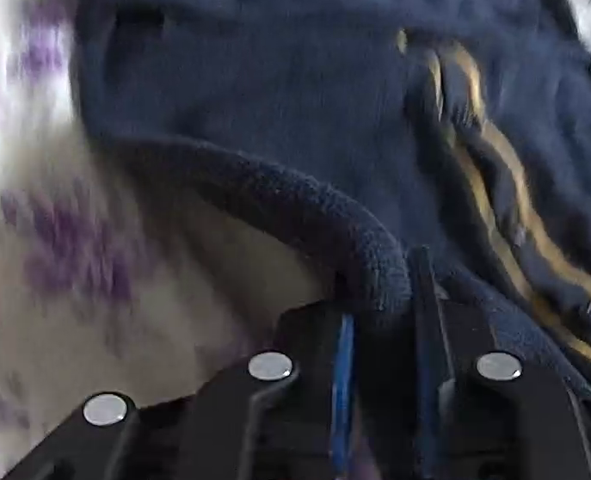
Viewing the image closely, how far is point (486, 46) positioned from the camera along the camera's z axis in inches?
10.57

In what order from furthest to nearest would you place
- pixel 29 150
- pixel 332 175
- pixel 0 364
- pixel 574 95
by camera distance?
pixel 574 95, pixel 332 175, pixel 29 150, pixel 0 364

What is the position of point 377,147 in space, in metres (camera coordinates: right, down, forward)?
(0.034, -0.039, 0.218)

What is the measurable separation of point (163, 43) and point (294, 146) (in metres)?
0.070

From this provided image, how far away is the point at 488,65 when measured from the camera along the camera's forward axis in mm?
261

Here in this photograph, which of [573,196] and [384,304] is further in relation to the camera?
[573,196]

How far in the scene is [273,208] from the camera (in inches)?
5.00

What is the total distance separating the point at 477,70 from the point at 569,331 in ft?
0.463

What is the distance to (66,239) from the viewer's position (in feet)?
0.549

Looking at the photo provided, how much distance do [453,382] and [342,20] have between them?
8.03 inches

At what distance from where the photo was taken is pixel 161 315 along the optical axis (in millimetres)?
165

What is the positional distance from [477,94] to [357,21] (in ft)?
0.231

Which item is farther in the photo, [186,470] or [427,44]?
[427,44]

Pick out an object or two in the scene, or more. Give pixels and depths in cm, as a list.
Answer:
- navy knit cardigan [302, 52]: 22.3 cm

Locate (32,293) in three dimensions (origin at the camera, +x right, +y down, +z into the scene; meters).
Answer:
(-0.084, 0.020, 0.155)

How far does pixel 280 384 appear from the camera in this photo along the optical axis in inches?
3.22

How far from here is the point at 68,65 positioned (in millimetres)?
193

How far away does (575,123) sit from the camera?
275mm
